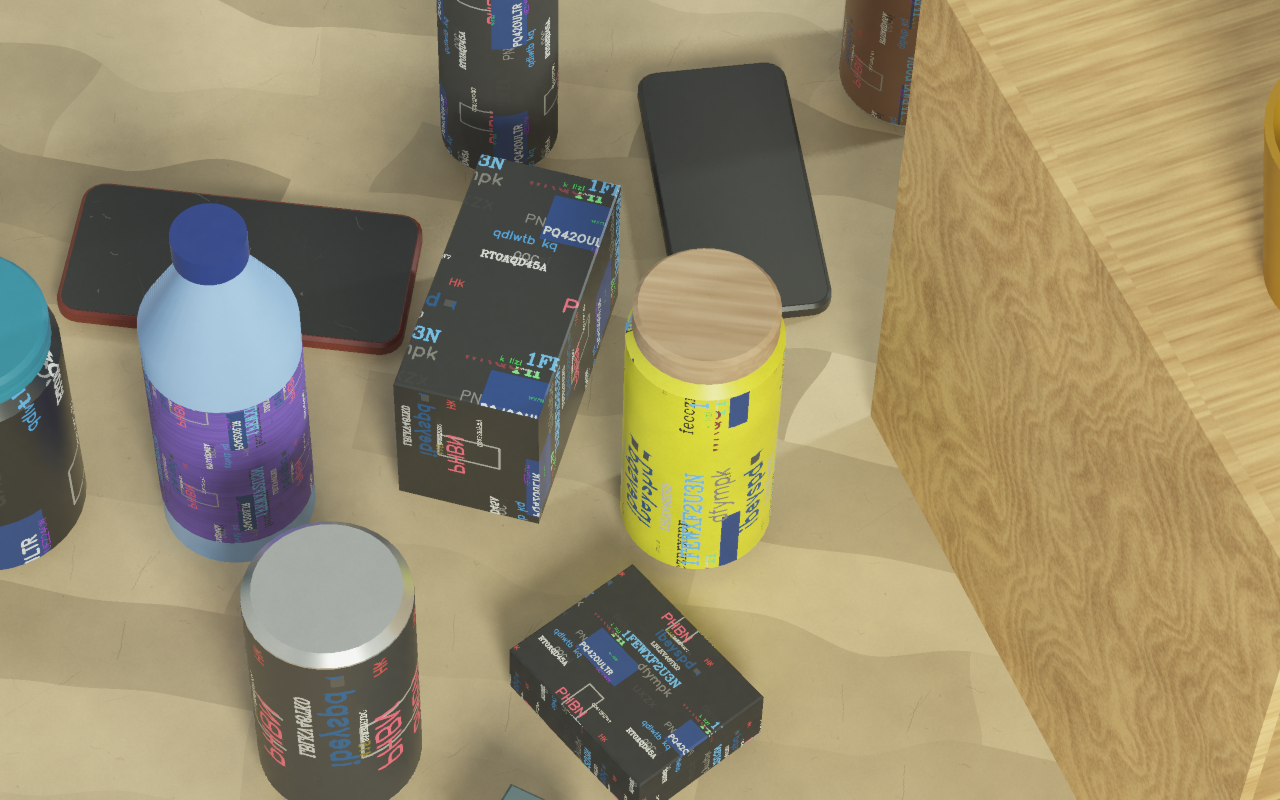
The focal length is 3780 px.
- point (x=474, y=344) z distance from camera (feet): 5.1
- the bottle located at (x=226, y=391) / the phone located at (x=303, y=243) distance (feet): 0.7
- the phone located at (x=303, y=243) observed depth (feet): 5.5
- Euclidean the jar located at (x=701, y=408)–point (x=292, y=353) (feet): 0.5
- viewer distance to the jar located at (x=701, y=408) (feet): 4.9
